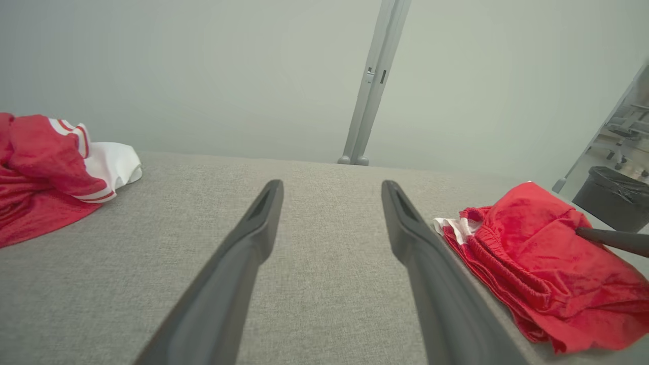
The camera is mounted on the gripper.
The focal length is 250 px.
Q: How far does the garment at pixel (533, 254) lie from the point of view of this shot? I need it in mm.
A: 247
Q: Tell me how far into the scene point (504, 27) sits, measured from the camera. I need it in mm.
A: 652
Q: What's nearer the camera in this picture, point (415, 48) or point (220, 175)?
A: point (220, 175)
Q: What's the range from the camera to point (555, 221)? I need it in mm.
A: 262
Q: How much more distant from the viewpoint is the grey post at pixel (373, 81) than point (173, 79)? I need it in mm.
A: 108
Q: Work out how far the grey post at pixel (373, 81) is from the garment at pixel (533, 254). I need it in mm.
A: 540
